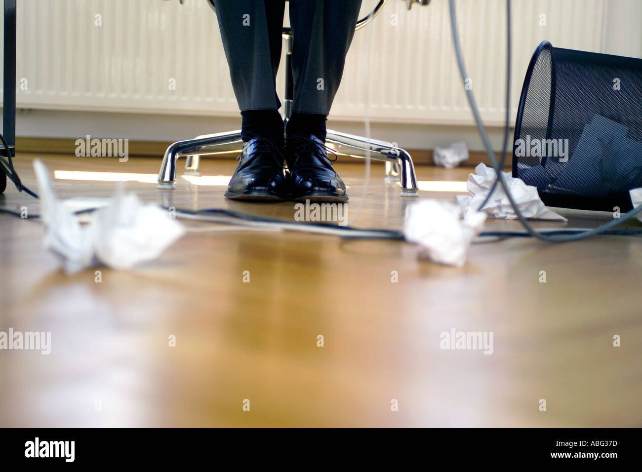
The distance separating the office chair base near (332, 141) and the chrome chair leg near (380, 153) is roughly 0.10 meters.
The distance separating the black dress shoe near (312, 171) and the black sock near (262, 124) is roughly 0.15 meters.
The distance separating the shoe sole near (254, 196) and the point at (569, 102) is roughly 0.51 meters.
The distance separating the point at (603, 168) and the crumpled paper ball near (104, 230) is roughly 0.77 meters.
The distance separating the point at (454, 382) and the point at (236, 361) is roughly 0.19 meters.
From where the picture was taken, the crumpled paper ball near (104, 230) is about 0.83 meters away.
The z-distance from the camera to the shoe sole near (254, 196) is 1.26 meters.
